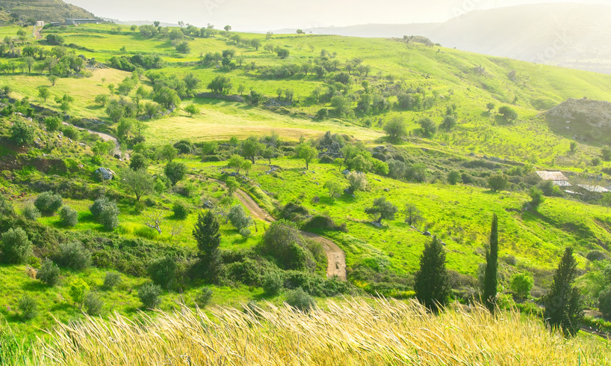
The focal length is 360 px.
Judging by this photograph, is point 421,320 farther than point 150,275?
No

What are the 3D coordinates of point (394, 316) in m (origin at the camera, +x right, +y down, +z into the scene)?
(1.51, 2.24, 5.85)

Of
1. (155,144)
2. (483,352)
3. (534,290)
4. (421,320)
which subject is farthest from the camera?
(155,144)

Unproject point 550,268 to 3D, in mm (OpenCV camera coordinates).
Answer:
(30162, 10473, 41862)

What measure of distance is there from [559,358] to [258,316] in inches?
184

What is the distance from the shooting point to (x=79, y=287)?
2100cm

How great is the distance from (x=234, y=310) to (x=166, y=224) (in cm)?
3320

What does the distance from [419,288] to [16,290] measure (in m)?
24.9

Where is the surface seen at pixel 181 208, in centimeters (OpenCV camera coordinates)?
(-1322, 276, 3868)

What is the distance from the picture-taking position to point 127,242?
30.2 m

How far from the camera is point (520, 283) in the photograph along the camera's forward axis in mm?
31355

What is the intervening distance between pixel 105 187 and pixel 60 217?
922 centimetres

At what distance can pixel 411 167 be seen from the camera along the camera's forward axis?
252 feet

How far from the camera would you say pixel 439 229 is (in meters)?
48.9

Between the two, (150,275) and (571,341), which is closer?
(571,341)

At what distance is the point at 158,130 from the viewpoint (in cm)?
8131

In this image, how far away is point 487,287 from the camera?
2295 centimetres

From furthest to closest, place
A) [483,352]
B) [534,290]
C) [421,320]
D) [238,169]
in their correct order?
1. [238,169]
2. [534,290]
3. [421,320]
4. [483,352]

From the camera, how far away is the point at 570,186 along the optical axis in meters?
74.7

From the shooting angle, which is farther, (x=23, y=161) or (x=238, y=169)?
(x=238, y=169)

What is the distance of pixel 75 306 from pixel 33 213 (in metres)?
12.4

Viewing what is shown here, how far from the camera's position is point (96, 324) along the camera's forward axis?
5.31 m

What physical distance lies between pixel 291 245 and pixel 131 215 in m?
16.3
